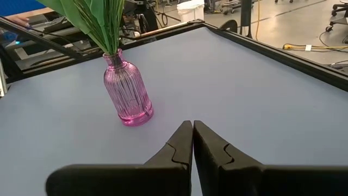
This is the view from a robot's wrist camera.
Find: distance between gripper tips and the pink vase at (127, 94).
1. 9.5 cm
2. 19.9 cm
2.
